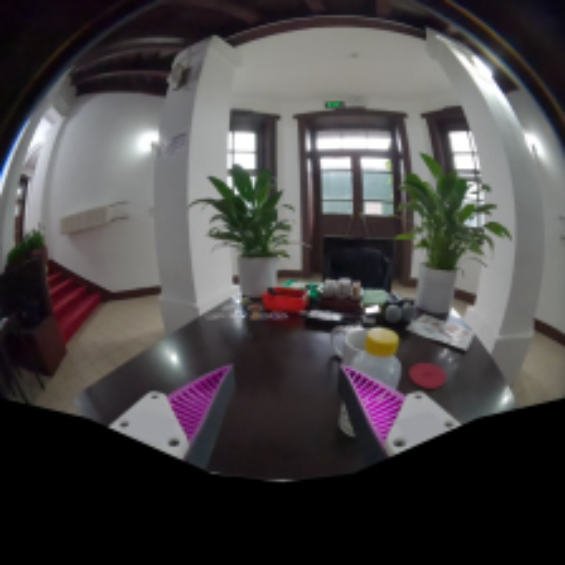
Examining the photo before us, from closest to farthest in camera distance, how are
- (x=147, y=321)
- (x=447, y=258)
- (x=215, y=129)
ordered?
(x=447, y=258) → (x=215, y=129) → (x=147, y=321)

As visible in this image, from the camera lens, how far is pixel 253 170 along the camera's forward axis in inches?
139.84

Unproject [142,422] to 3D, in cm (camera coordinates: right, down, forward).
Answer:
(-6.2, 6.2, 6.6)

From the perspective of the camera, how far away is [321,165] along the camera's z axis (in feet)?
11.500

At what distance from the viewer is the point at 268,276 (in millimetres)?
857

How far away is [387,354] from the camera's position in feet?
0.704

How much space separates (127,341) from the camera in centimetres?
166.0

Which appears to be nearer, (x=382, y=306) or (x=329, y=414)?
(x=329, y=414)

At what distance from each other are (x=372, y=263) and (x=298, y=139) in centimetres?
309.7

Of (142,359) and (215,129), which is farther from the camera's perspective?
(215,129)

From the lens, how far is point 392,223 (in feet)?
10.882

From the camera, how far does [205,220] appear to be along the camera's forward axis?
1.476m

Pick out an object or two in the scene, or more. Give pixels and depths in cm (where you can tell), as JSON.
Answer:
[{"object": "yellow cup", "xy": [382, 341], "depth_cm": 21.6}, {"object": "dark table", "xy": [253, 379], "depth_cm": 39.8}, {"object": "dark kettle-shaped vessel", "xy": [394, 314], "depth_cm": 56.9}, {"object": "small green sign", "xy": [339, 104], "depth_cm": 267.5}, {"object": "white pot", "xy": [435, 288], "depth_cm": 61.2}, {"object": "red-carpeted staircase", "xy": [71, 298]}]

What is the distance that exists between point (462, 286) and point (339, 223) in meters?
2.351

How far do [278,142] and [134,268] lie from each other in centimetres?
316.2

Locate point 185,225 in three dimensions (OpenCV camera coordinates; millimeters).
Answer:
(-655, -376, 1347)

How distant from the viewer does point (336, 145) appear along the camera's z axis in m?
3.297

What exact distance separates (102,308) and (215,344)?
3.134 meters
